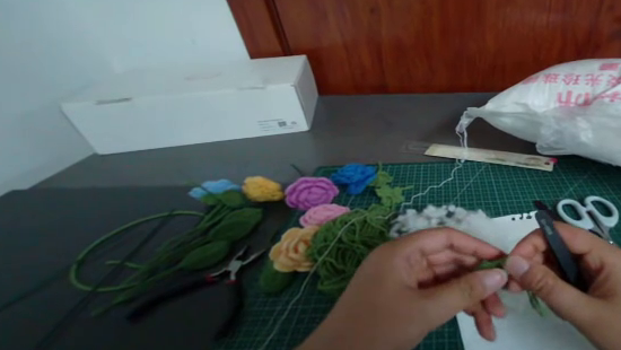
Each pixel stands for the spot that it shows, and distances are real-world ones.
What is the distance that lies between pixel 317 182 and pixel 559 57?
646 mm

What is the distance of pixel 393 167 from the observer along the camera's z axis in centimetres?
54.4

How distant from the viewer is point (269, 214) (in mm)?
531

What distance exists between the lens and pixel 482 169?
49.2 centimetres

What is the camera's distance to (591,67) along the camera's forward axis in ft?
1.23

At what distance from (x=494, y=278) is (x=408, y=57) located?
0.70 metres

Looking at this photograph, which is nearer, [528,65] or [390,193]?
[390,193]

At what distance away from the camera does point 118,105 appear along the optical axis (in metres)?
0.76

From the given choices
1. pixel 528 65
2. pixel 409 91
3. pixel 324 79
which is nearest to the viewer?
pixel 528 65

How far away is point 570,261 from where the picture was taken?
218 millimetres

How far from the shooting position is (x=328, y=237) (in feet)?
1.24

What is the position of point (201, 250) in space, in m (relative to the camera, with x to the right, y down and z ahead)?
(-0.107, 0.102, 0.496)

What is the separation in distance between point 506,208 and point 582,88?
231 millimetres

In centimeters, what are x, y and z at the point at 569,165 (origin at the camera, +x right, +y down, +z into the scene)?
(36.5, -0.3, 45.0)

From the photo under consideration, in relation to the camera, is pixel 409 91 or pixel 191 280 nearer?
pixel 191 280

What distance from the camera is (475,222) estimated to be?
1.258 feet

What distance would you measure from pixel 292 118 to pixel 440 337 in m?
0.52

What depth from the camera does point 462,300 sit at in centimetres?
22.3

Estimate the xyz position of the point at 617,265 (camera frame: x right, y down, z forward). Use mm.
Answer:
(178, 80, 188)

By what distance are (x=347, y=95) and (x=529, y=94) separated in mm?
575

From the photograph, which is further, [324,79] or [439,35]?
[324,79]

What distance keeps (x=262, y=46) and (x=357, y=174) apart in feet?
1.81

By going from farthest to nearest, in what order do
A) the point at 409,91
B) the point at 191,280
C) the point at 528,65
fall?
the point at 409,91 → the point at 528,65 → the point at 191,280
